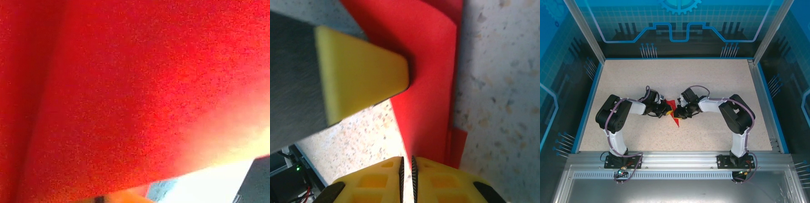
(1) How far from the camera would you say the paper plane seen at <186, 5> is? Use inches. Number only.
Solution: 2.1
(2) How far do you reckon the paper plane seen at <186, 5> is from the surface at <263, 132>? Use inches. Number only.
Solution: 1.0
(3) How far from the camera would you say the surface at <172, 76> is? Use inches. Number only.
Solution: 2.3
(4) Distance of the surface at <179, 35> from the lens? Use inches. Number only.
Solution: 2.2
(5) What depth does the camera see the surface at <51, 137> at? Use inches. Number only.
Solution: 2.4
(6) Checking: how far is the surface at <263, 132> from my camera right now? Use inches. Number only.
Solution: 2.4
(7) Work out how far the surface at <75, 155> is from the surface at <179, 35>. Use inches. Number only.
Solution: 1.1
